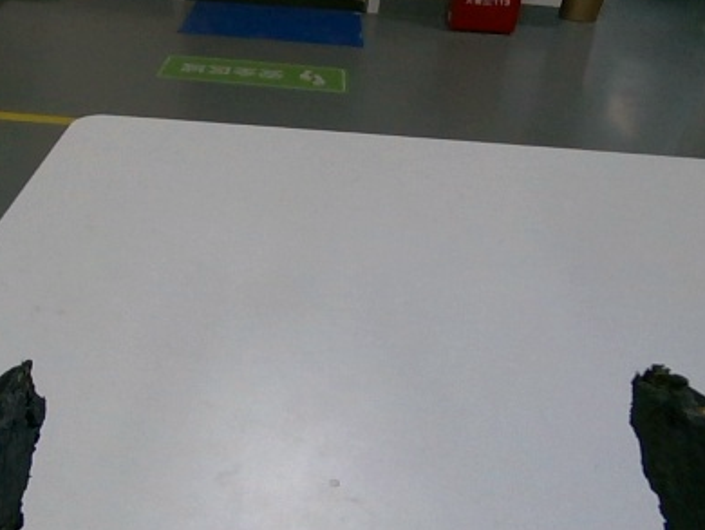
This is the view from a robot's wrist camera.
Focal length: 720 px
Estimate how far from the lens point (501, 520) is.
0.339 m
Could you tell me how far apart point (501, 520) and point (293, 420) really are?
0.110 m
Could you estimate how much farther point (82, 181) is from the camera than point (179, 478)?
0.247 m
how far between point (179, 478) and point (530, 478)
0.169 m
How far is point (328, 529) from where the picture was taken?
0.322 m
